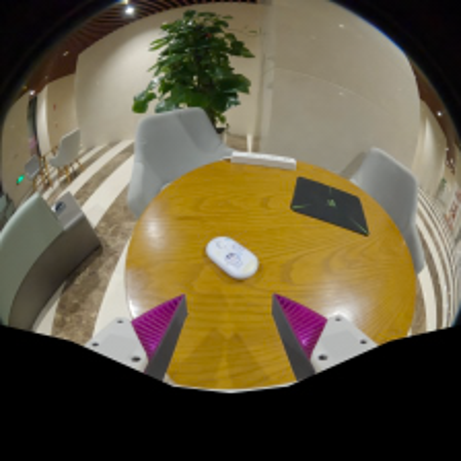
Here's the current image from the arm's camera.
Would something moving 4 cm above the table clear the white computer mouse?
Yes

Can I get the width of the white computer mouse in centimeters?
5.2 cm

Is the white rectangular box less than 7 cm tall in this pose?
Yes

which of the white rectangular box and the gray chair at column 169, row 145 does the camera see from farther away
The gray chair

